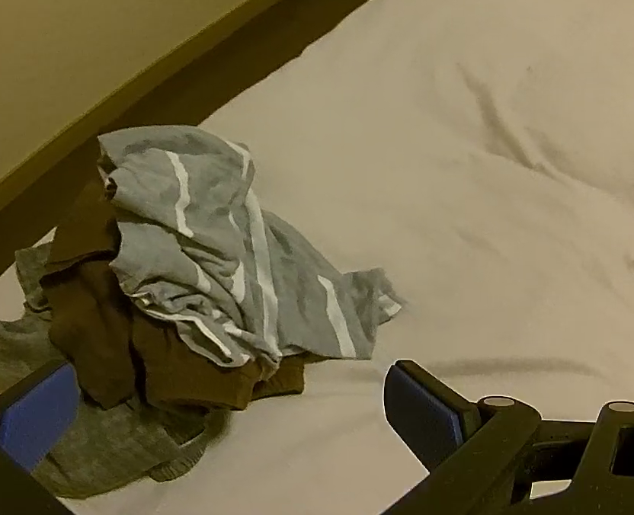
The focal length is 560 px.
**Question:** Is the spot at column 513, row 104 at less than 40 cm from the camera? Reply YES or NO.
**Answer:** NO

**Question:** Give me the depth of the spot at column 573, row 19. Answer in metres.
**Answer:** 0.721 m

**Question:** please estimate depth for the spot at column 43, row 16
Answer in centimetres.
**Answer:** 114.5 cm

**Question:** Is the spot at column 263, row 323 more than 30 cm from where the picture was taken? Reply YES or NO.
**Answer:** YES

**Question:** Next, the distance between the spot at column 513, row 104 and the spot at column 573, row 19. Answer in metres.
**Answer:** 0.248 m

